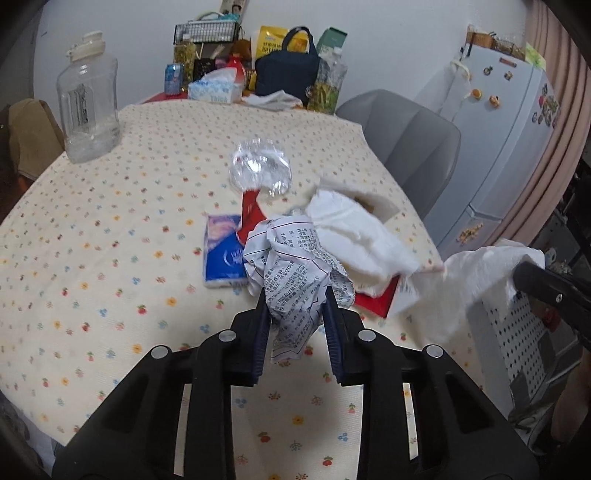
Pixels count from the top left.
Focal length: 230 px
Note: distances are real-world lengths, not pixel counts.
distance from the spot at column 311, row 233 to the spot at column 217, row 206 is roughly 0.148 metres
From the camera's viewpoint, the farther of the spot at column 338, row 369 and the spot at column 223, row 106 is the spot at column 223, row 106.
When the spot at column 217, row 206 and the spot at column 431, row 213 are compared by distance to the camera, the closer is the spot at column 217, row 206.
